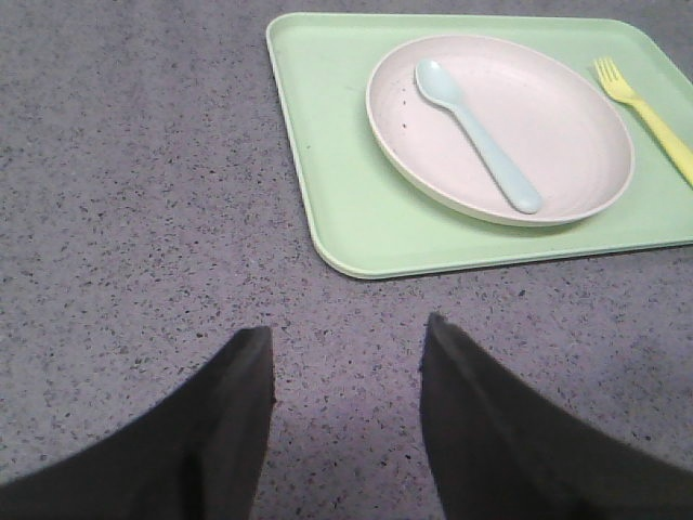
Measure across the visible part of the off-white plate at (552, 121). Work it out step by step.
Real size ≈ 19.4 cm
Edges: (368, 87), (632, 175)
Apparent size = √((632 - 368)² + (175 - 87)²) = 278 px
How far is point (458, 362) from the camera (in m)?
0.096
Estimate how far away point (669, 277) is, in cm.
35.9
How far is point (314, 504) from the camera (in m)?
0.243
